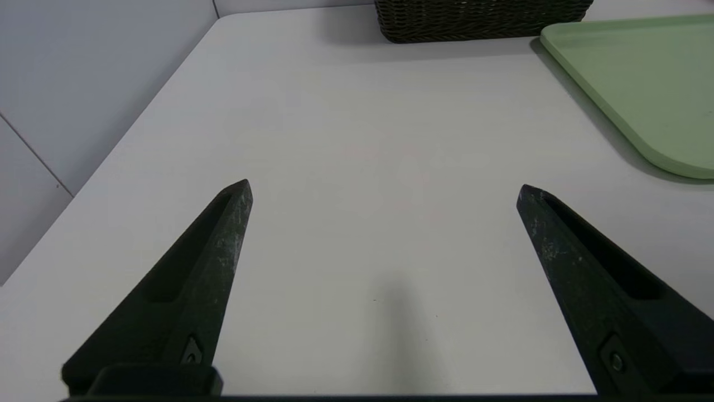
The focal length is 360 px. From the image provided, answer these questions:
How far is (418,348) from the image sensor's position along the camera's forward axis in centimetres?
17.5

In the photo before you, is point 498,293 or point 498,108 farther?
point 498,108

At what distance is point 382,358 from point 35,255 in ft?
0.77

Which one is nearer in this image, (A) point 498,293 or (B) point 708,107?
(A) point 498,293

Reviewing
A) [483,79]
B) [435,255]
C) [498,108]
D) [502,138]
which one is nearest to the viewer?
[435,255]

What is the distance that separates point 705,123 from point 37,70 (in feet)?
1.68

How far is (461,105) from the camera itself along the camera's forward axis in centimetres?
32.8

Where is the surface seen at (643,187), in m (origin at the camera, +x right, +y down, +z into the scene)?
(0.195, -0.010, 0.241)

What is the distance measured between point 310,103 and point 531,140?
20.1cm

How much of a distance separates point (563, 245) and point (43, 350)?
24.7 cm

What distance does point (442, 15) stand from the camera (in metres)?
0.41

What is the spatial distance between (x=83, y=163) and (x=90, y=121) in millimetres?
39

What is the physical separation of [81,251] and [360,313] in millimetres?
190

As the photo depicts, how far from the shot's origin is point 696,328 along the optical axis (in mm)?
68

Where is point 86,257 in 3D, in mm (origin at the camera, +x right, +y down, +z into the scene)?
(-175, 35, 230)

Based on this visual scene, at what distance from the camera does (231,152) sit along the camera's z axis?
0.30m

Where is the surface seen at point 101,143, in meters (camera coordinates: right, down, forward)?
(-0.229, -0.054, 0.320)

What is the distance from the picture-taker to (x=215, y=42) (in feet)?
1.58

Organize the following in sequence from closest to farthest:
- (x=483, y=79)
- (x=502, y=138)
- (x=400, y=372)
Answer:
(x=400, y=372), (x=502, y=138), (x=483, y=79)

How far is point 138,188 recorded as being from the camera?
0.28m

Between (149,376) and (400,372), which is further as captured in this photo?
(400,372)

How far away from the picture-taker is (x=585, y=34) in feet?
1.35

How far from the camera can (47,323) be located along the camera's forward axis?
19.8 centimetres
